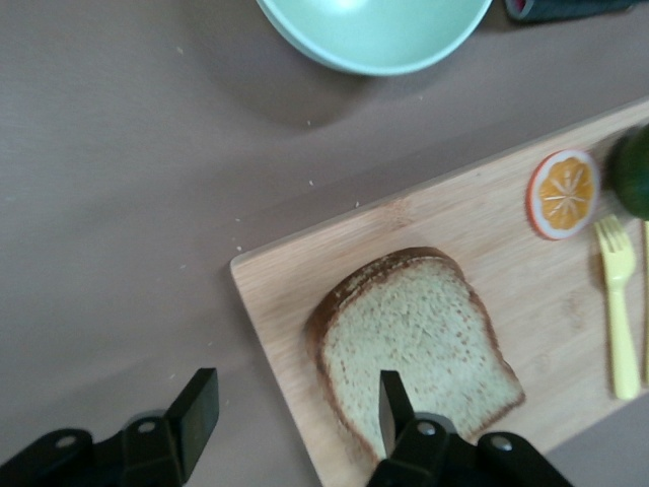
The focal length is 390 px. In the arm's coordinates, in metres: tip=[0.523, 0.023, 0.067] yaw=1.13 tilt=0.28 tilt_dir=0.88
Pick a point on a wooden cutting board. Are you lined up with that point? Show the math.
Wooden cutting board: pixel (294, 294)
Where the gripper would land: (277, 331)
Error right in the picture ~ 0.011 m
Error up in the picture ~ 0.021 m
Picture right, in the arm's axes = (cos(yaw), sin(yaw)) = (cos(1.13), sin(1.13)) = (0.427, 0.904)
Picture up, in the arm's axes = (-sin(yaw), cos(yaw)) = (-0.904, 0.427)
Move = error right * picture right + error up * picture up = 0.011 * (0.427, 0.904) + 0.021 * (-0.904, 0.427) = (-0.014, 0.019) m
Goal = tip + move = (0.523, 0.023) + (-0.014, 0.019) = (0.509, 0.042) m
Length of the move = sqrt((-0.014)**2 + 0.019**2) = 0.024 m
Lined up (within 0.02 m)? 0.024 >= 0.02, so no
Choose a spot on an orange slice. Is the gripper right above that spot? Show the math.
Orange slice: pixel (565, 194)
Where the gripper would land: (277, 331)
Error right in the picture ~ 0.190 m
Error up in the picture ~ 0.073 m
Picture right, in the arm's axes = (cos(yaw), sin(yaw)) = (cos(1.13), sin(1.13)) = (0.427, 0.904)
Picture up, in the arm's axes = (-sin(yaw), cos(yaw)) = (-0.904, 0.427)
Move = error right * picture right + error up * picture up = 0.190 * (0.427, 0.904) + 0.073 * (-0.904, 0.427) = (0.015, 0.203) m
Goal = tip + move = (0.523, 0.023) + (0.015, 0.203) = (0.538, 0.226) m
Length of the move = sqrt(0.015**2 + 0.203**2) = 0.204 m
Lined up (within 0.02 m)? 0.204 >= 0.02, so no
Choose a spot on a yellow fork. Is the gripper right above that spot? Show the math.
Yellow fork: pixel (619, 303)
Where the gripper would land: (277, 331)
Error right in the picture ~ 0.255 m
Error up in the picture ~ -0.010 m, after correcting for the viewing angle (in raw pixels, the point is above the landing spot)
Picture right, in the arm's axes = (cos(yaw), sin(yaw)) = (cos(1.13), sin(1.13)) = (0.427, 0.904)
Picture up, in the arm's axes = (-sin(yaw), cos(yaw)) = (-0.904, 0.427)
Move = error right * picture right + error up * picture up = 0.255 * (0.427, 0.904) + (-0.010) * (-0.904, 0.427) = (0.118, 0.226) m
Goal = tip + move = (0.523, 0.023) + (0.118, 0.226) = (0.641, 0.249) m
Length of the move = sqrt(0.118**2 + 0.226**2) = 0.255 m
Lined up (within 0.02 m)? 0.255 >= 0.02, so no
